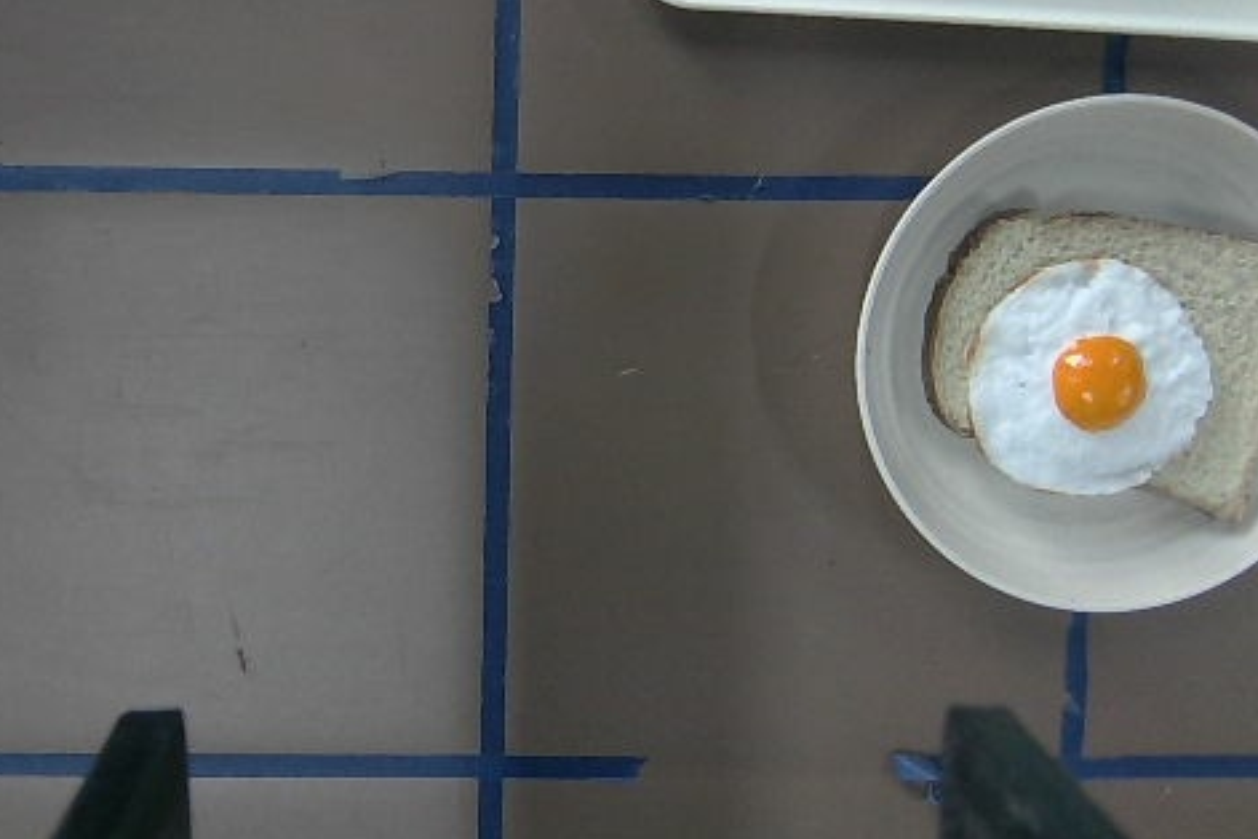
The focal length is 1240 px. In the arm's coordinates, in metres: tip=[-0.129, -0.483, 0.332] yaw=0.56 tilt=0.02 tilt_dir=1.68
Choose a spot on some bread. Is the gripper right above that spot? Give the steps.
Bread: pixel (1237, 289)
Spot straight below the gripper: (481, 366)
Offset right in the picture ≈ 0.293 m
Offset up in the picture ≈ 0.029 m
Picture right, in the arm's axes = (cos(yaw), sin(yaw)) = (cos(0.56), sin(0.56)) = (0.847, 0.531)
Picture up, in the arm's axes = (-sin(yaw), cos(yaw)) = (-0.531, 0.847)
Move = offset right × picture right + offset up × picture up = 0.293 × (0.847, 0.531) + 0.029 × (-0.531, 0.847) = (0.233, 0.180) m
Goal = tip + move = (-0.129, -0.483) + (0.233, 0.180) = (0.104, -0.303) m
Length of the move = √(0.233² + 0.180²) = 0.294 m
Lined up (within 0.02 m)? 0.294 ≥ 0.02, so no
